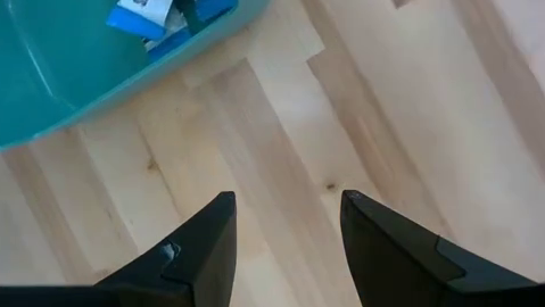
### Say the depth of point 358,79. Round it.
21 cm.

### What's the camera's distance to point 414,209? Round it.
21 cm.

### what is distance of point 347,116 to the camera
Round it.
22 cm.

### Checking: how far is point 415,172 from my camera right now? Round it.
21 cm.

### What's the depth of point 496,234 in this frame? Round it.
21 cm.

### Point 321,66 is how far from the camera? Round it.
22 cm.

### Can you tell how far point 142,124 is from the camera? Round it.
25 cm.

